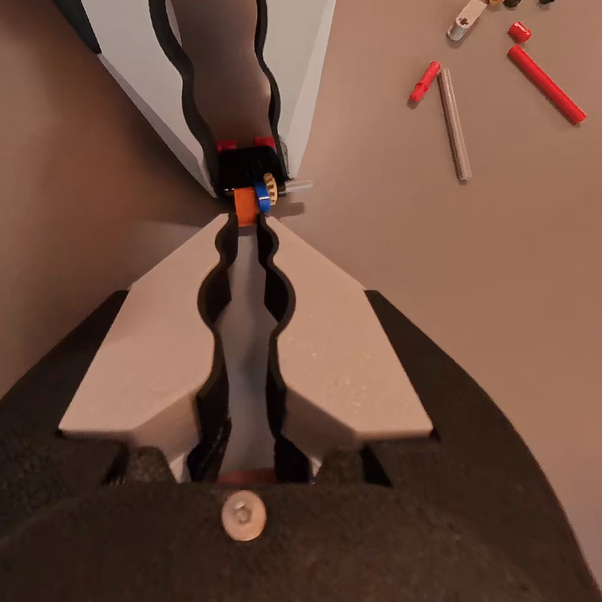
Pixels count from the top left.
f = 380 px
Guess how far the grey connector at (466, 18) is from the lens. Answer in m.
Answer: 0.178
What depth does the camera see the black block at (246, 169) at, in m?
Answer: 0.145
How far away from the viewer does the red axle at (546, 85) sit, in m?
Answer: 0.186
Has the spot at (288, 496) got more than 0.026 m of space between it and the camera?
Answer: yes
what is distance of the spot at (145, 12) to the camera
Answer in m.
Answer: 0.093
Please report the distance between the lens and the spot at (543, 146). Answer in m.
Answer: 0.185
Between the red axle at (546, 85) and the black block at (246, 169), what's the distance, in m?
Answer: 0.150
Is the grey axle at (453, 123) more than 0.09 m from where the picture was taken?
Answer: yes
